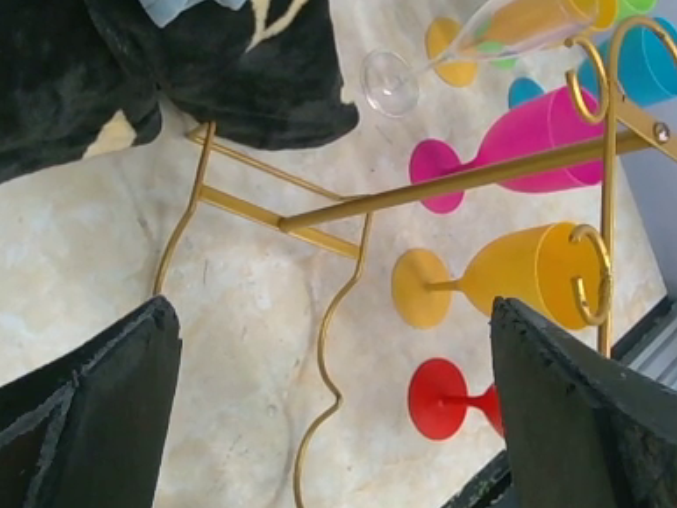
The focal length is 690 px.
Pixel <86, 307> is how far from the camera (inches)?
Approx. 18 in
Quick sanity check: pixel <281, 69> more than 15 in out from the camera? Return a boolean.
True
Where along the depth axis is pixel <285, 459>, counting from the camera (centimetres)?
Approx. 54 cm
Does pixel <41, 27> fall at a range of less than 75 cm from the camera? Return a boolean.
True
